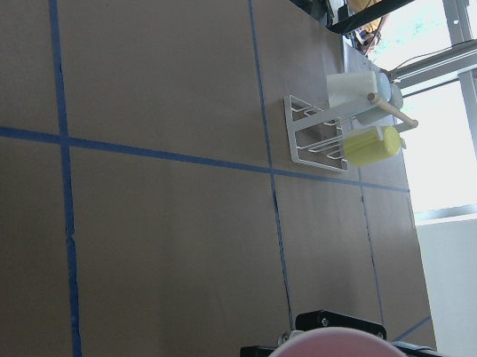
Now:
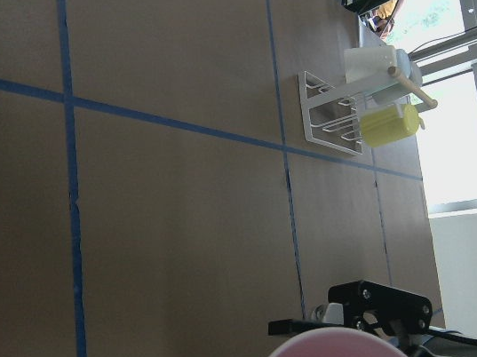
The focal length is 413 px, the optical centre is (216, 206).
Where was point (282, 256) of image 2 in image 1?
[270, 275]
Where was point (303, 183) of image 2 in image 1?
[290, 203]
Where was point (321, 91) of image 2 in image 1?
[306, 113]
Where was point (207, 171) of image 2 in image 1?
[196, 198]
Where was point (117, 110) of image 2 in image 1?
[110, 146]
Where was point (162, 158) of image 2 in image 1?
[153, 189]
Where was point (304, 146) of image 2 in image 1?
[290, 168]
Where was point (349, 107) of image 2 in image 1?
[335, 126]
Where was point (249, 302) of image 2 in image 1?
[238, 321]
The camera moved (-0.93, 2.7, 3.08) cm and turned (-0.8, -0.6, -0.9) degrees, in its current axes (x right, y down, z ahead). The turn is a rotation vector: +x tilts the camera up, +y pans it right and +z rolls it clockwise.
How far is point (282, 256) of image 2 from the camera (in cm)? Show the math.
Match in image 1: (270, 275)
Lens distortion: small
Corrected for the turn = (270, 275) rotated by (0.8, 0.6, 0.9) degrees = (273, 270)
Shift in y = 270 - 256 = 14 px
Pixels from centre = 270 - 206 = 64 px
Depth = (focal length · move down - pixels from centre · move ahead) / shift = (413 · 2.7 - 64 · 3.08) / 14 = (1115.1 - 197.12) / 14 = 917.98 / 14 = 65.6 cm
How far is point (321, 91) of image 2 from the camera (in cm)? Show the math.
Match in image 1: (306, 113)
Lens distortion: small
Corrected for the turn = (306, 113) rotated by (0.8, 0.6, 0.9) degrees = (312, 108)
Shift in y = 108 - 91 = 17 px
Pixels from centre = 108 - 206 = -98 px
Depth = (focal length · move down - pixels from centre · move ahead) / shift = (413 · 2.7 - (-98) · 3.08) / 17 = (1115.1 - (-301.84)) / 17 = 1416.94 / 17 = 83.3 cm
